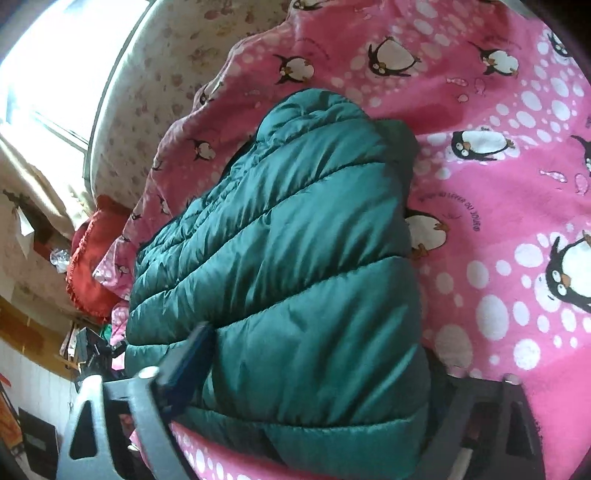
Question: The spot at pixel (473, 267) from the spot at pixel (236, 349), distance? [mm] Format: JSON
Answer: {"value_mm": 123}

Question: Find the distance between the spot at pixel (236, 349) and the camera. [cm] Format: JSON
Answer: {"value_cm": 8.6}

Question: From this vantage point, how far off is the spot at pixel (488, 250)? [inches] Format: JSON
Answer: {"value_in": 3.5}

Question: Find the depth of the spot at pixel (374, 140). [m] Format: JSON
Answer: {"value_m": 0.096}

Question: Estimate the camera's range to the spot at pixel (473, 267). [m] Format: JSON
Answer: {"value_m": 0.092}

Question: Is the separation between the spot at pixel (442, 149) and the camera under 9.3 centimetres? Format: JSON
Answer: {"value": false}

